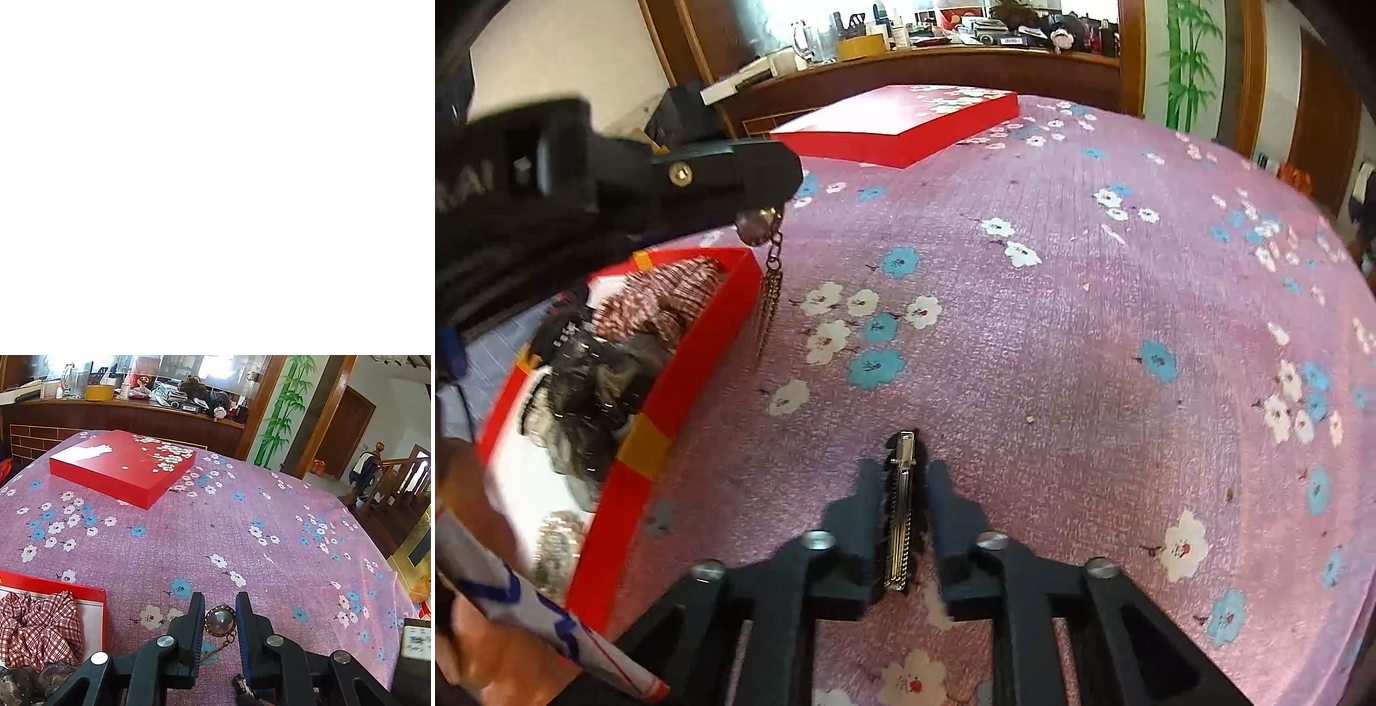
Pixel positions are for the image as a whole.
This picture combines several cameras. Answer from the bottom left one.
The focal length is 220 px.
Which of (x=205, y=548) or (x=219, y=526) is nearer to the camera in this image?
(x=205, y=548)

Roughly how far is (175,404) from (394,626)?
849 millimetres

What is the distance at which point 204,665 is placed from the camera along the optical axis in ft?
0.57

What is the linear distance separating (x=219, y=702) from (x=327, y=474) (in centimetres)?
494.7

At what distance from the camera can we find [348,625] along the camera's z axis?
259 millimetres

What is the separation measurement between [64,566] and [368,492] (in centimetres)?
348.1

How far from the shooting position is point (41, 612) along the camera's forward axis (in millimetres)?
123

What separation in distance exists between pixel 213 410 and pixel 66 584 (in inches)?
25.81

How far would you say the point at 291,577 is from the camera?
0.31m

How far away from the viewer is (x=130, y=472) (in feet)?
1.10

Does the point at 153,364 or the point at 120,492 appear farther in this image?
the point at 153,364

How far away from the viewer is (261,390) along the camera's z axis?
63.0 cm

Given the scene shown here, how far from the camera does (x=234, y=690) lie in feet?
0.53

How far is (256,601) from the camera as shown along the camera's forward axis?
0.826 ft

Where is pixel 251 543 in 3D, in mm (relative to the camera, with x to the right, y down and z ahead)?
(57, 20, 341)

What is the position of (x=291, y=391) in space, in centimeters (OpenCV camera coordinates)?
(31.3, -58.1, 73.8)
